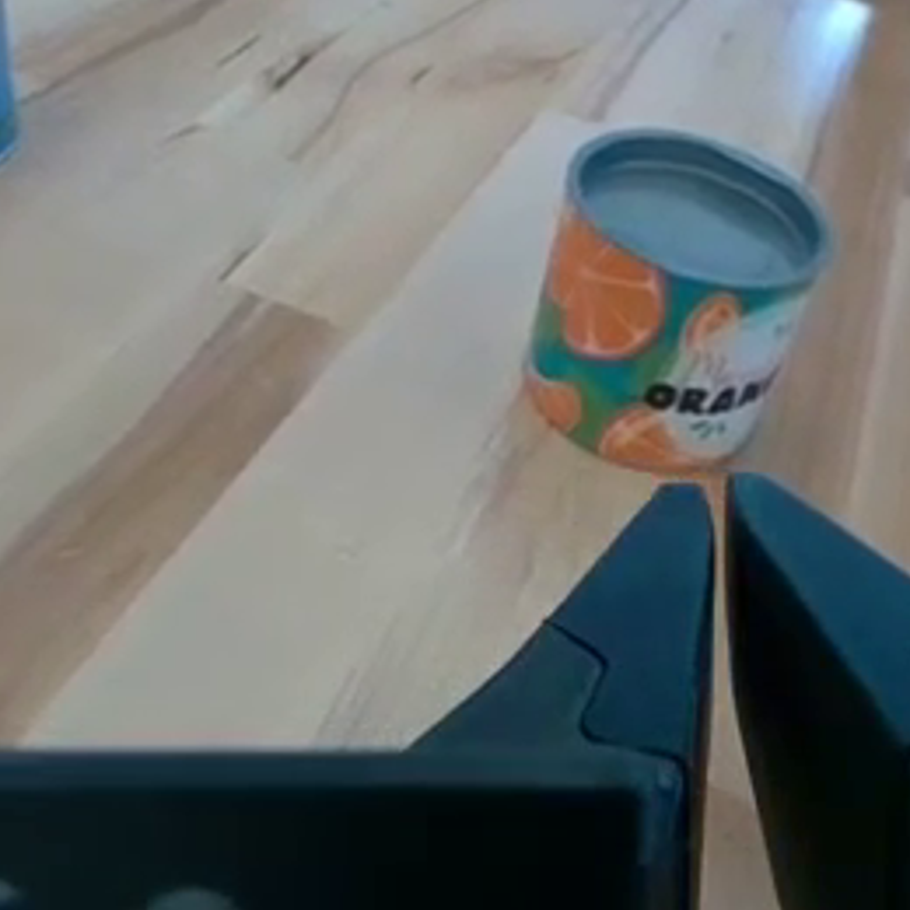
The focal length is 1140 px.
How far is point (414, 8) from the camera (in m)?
0.45
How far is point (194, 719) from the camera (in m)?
0.20
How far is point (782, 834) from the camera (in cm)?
8.4
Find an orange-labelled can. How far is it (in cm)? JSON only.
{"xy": [677, 348], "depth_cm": 25.3}
